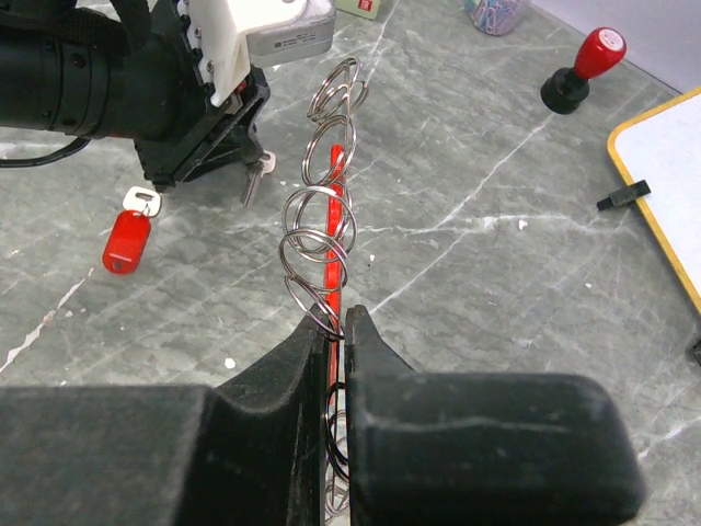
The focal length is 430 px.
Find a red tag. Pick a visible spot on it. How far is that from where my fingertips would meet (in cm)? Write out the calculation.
Where the fingertips would meet: pixel (349, 308), depth ≈ 14.9 cm
Red tag: pixel (125, 247), depth ≈ 29.7 cm
Forward = object depth - fingertip depth = 29.7 - 14.9 = 14.8 cm
Right of the fingertips ≈ -15.9 cm
Down from the fingertips ≈ -2.6 cm
Distance = sqrt(forward^2 + right^2 + down^2) = sqrt(14.8^2 + (-15.9)^2 + (-2.6)^2) = 21.9 cm
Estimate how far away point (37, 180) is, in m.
0.311
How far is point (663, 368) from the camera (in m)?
0.357
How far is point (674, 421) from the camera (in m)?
0.343
